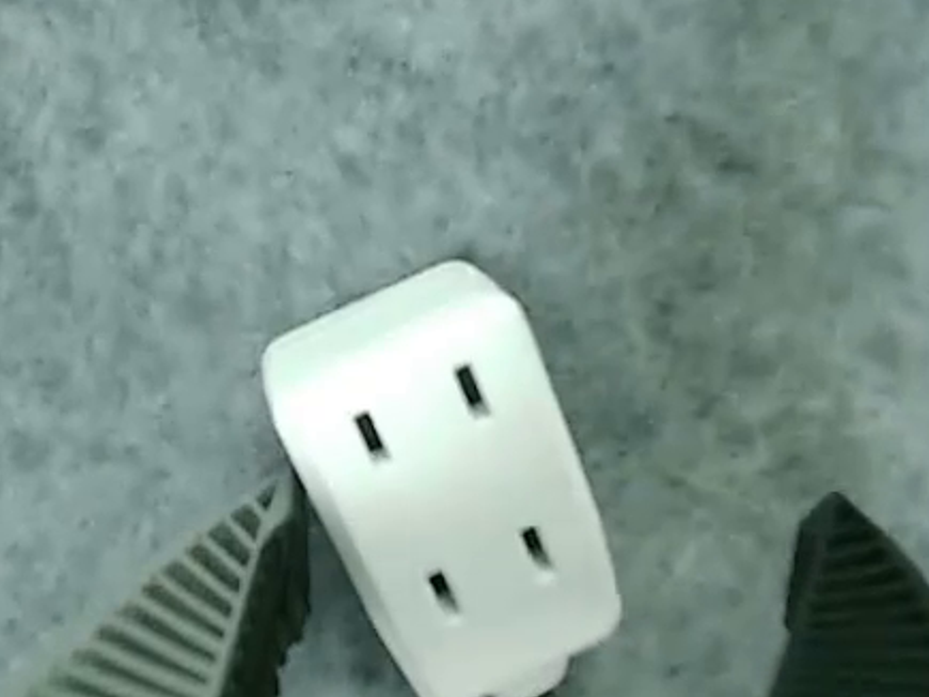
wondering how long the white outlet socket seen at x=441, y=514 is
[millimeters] 54 mm.
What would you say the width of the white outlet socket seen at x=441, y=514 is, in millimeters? 28 mm.
